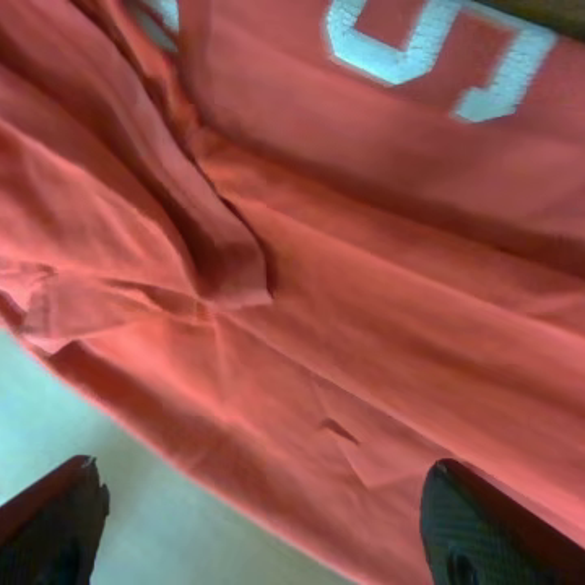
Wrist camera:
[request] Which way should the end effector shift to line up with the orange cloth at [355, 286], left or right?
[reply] Right, as far as I can tell.
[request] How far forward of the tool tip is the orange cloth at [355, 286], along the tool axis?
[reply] 6.3 centimetres in the pointing direction.
